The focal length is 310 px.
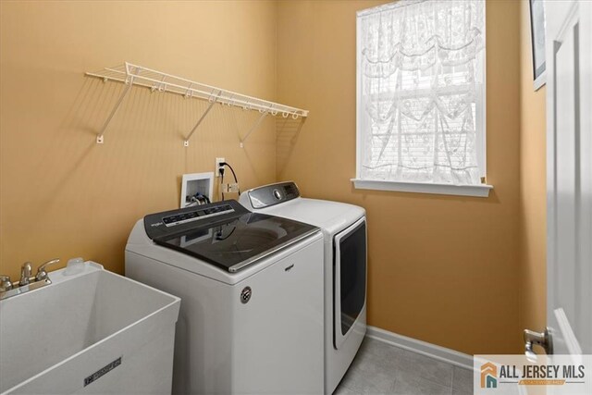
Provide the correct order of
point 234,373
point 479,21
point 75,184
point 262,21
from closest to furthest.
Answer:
point 234,373 → point 75,184 → point 479,21 → point 262,21

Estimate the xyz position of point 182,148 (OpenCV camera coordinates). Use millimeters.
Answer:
(-665, -288, 1791)

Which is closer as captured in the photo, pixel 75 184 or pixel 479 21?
pixel 75 184

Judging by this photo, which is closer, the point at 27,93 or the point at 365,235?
the point at 27,93

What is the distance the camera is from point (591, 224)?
1.57 feet

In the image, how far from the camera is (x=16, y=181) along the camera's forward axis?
114 cm

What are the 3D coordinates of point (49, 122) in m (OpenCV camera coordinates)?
(-0.99, -0.30, 1.22)

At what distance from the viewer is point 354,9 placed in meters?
2.21

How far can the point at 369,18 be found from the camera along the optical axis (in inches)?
85.0

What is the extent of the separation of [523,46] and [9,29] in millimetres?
2329

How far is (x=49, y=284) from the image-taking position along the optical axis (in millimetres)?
1122

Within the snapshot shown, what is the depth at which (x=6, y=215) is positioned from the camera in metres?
1.12

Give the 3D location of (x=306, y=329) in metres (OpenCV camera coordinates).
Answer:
(0.05, 0.64, 1.47)

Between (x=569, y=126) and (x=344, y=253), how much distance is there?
1267 millimetres

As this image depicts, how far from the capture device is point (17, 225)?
1154 millimetres

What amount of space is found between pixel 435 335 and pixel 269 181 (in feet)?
5.49

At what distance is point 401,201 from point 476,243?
53cm

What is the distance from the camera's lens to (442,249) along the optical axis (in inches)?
80.6

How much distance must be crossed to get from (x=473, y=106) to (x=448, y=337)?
4.98 ft

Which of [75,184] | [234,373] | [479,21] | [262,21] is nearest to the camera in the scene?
[234,373]

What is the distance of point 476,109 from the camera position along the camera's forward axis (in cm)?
187

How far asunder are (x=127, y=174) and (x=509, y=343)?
7.91 ft

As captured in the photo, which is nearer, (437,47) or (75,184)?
(75,184)
